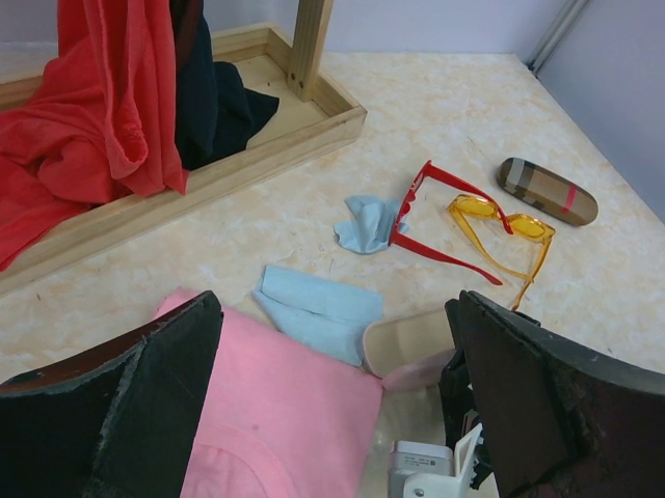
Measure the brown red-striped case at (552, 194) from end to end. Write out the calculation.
Actual span ≈ 15.9 cm
Edges: (499, 167), (595, 216)
Span in pixels = √((595 - 499)² + (216 - 167)²) = 108 px
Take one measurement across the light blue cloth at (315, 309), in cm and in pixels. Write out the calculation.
Actual span ≈ 12.6 cm
Edges: (256, 287), (364, 328)
Span in pixels = √((364 - 256)² + (328 - 287)²) = 116 px
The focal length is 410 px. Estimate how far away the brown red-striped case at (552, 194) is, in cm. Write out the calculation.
Distance = focal length × actual span / span in pixels = 410 × 15.9 / 108 = 60.4 cm
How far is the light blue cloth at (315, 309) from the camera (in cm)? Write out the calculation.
Distance = focal length × actual span / span in pixels = 410 × 12.6 / 116 = 44.5 cm
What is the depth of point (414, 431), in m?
0.400
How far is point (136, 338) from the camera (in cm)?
9.9
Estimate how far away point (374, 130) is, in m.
0.632
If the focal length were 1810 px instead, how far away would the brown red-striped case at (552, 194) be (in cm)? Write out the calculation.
Distance = focal length × actual span / span in pixels = 1810 × 15.9 / 108 = 266.5 cm
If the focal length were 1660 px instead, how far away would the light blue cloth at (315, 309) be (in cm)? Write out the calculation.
Distance = focal length × actual span / span in pixels = 1660 × 12.6 / 116 = 180.3 cm
